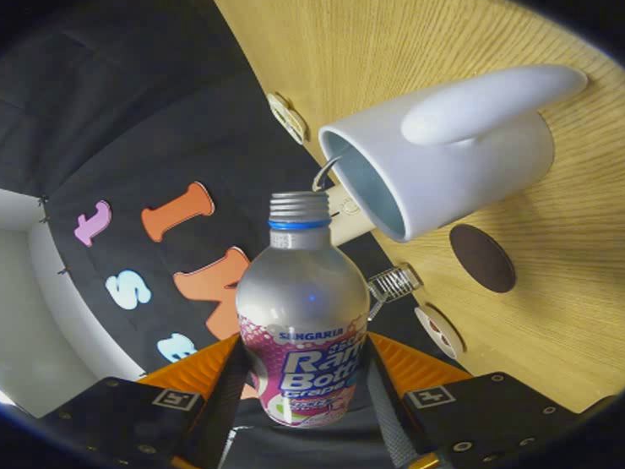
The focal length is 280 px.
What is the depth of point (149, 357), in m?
0.95
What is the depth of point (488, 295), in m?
0.20
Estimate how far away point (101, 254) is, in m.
0.89
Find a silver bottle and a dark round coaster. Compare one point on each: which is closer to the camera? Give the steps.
Silver bottle: at (301, 287), depth ≈ 10.3 cm
Dark round coaster: at (481, 256), depth ≈ 18.0 cm
Depths: 10.3 < 18.0
Answer: silver bottle
